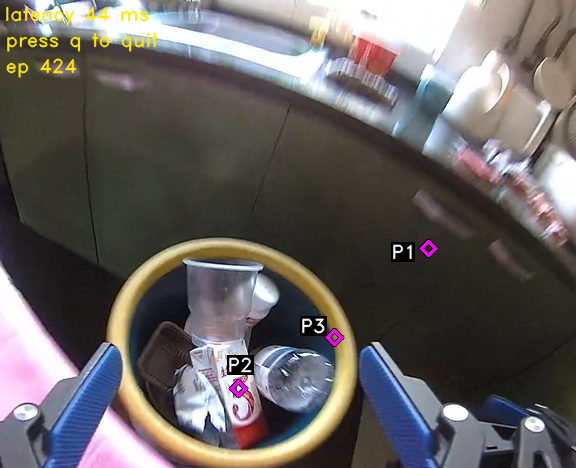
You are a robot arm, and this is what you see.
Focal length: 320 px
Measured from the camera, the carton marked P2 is 0.29 m away.
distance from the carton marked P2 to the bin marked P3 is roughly 0.11 m
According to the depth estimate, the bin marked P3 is 0.32 m from the camera.
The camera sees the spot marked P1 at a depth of 0.55 m.
